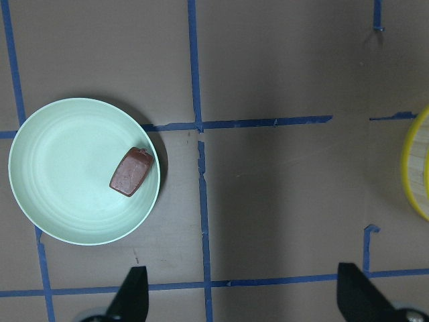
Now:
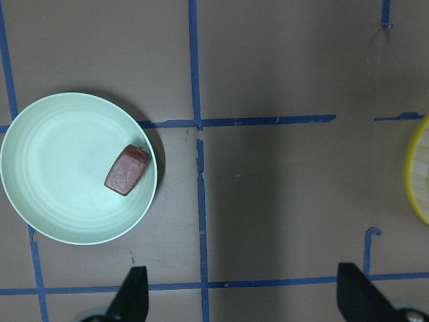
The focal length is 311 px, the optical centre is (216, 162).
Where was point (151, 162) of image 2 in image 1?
[154, 164]
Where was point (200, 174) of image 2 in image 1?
[202, 175]
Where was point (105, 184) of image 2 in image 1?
[110, 185]
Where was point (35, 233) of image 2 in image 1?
[42, 234]
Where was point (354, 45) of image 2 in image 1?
[348, 48]
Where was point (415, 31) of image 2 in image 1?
[407, 34]
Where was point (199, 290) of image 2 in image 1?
[202, 289]
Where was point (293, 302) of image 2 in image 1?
[295, 300]
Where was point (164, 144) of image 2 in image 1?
[166, 146]
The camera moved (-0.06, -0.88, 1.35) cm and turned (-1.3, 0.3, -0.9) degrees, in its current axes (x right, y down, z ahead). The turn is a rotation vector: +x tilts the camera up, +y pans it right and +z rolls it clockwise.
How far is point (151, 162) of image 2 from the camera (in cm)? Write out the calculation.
Match in image 1: (154, 164)
Lens distortion: small
Corrected for the turn = (154, 164) rotated by (1.3, -0.3, 0.9) degrees = (152, 156)
Shift in y = 156 − 162 = -6 px, too small to triangulate
Depth ≈ 40.4 cm
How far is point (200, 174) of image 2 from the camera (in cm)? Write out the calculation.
Match in image 1: (202, 175)
Lens distortion: small
Corrected for the turn = (202, 175) rotated by (1.3, -0.3, 0.9) degrees = (200, 168)
Shift in y = 168 − 174 = -6 px, too small to triangulate
Depth ≈ 43.0 cm
